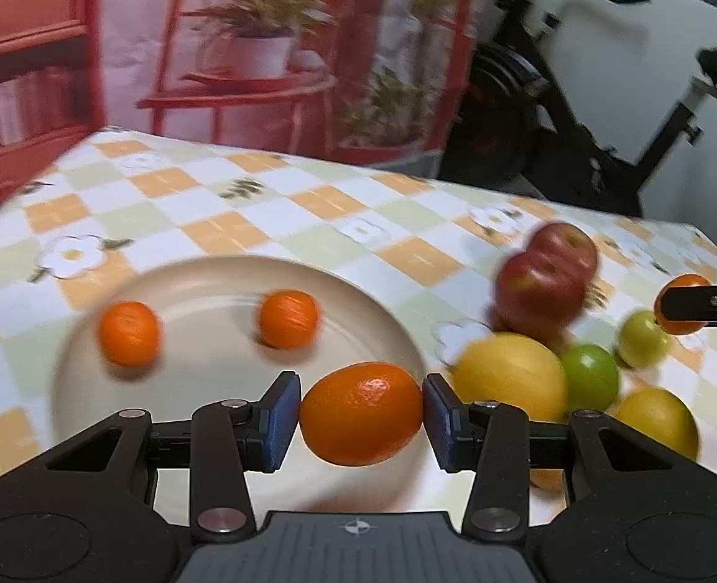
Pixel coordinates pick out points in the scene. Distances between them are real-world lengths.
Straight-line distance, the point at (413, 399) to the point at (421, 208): 327 mm.
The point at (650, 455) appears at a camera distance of 72 mm.
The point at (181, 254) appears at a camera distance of 326 mm.
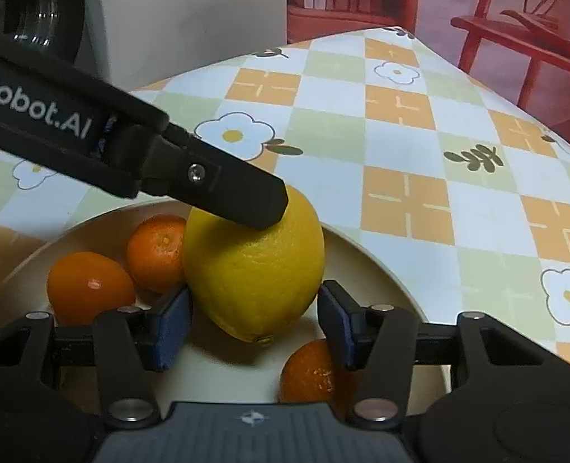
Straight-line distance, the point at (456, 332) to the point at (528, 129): 290 mm.
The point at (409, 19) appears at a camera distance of 576 mm.
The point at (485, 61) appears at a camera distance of 608 mm.
